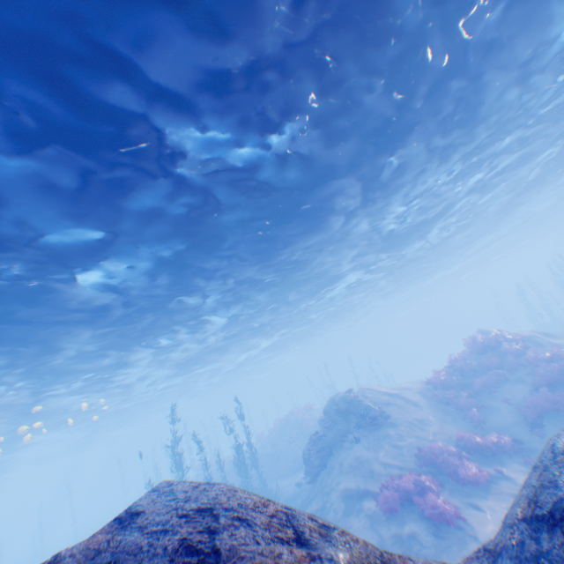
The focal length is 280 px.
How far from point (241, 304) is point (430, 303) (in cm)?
7337

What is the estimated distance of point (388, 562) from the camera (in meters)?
3.27

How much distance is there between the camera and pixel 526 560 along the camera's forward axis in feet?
11.4

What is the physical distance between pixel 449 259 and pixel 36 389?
42392mm

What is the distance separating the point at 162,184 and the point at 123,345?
13.8 meters

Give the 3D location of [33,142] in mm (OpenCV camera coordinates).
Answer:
(-5474, -3082, 6223)

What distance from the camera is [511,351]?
54.7ft

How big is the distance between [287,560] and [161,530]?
1.59 metres

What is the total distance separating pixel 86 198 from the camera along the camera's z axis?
795cm

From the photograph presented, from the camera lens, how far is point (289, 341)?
41625 millimetres

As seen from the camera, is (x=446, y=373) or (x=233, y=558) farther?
(x=446, y=373)

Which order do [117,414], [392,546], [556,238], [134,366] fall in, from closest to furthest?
[392,546] < [134,366] < [117,414] < [556,238]

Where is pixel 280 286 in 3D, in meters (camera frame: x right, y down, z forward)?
(-0.09, 0.35, 20.22)

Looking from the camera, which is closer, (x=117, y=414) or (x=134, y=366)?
(x=134, y=366)

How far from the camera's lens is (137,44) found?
5.47 meters

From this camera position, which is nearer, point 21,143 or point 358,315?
point 21,143

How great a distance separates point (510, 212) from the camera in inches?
1083

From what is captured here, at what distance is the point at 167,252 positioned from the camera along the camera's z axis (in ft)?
37.9

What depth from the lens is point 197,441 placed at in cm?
1933

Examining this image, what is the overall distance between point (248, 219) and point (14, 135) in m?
7.21

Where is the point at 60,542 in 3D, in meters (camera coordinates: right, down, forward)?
(-36.01, 42.30, 45.81)

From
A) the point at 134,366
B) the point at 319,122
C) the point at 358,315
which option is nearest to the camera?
the point at 319,122

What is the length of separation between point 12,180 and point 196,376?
112 feet
